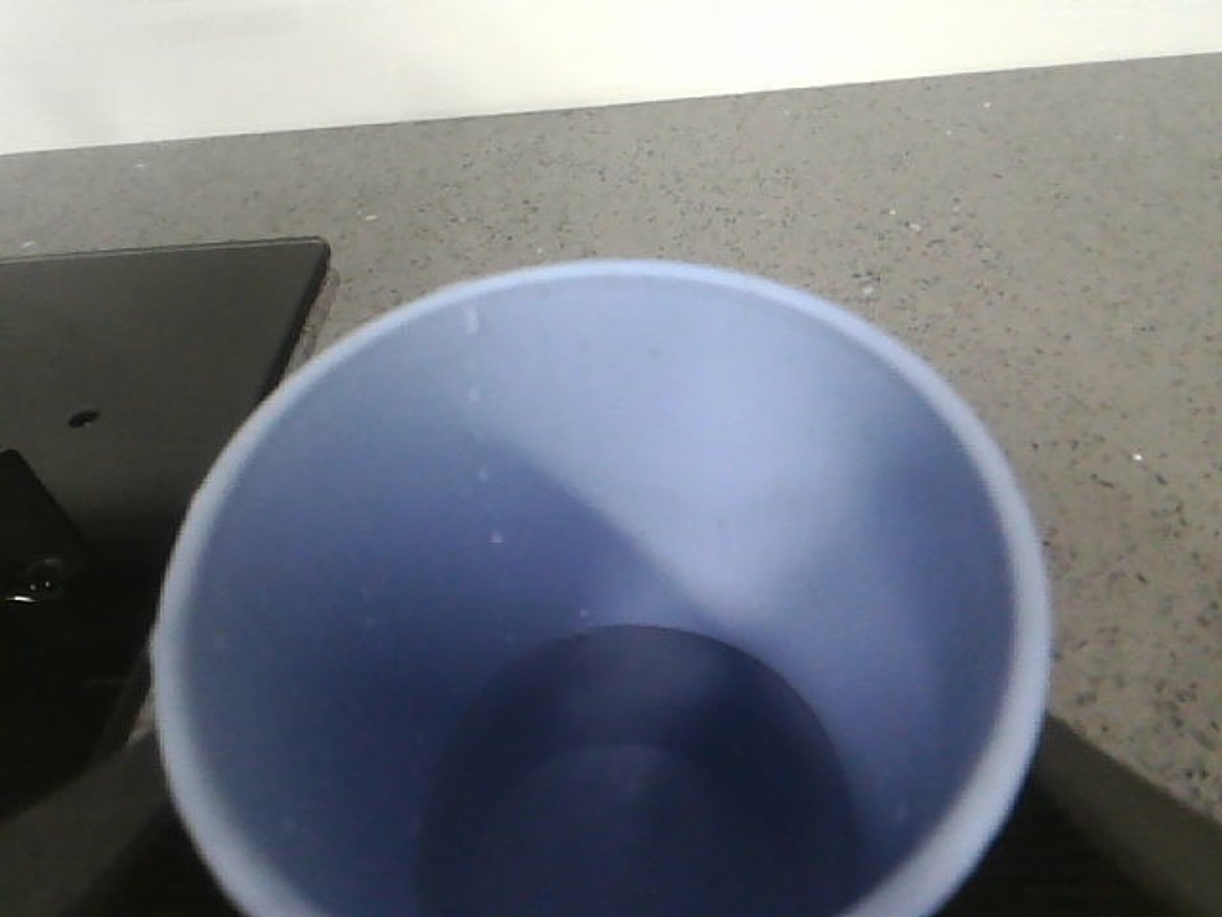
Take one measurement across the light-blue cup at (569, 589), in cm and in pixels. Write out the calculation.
Physical size ≈ 6.8 cm
Opposite edges: (163, 589), (1047, 589)
Apparent size = 1047 - 163 = 884 px
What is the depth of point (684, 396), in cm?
10.4
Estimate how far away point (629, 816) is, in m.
0.118
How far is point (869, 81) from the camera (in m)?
0.410
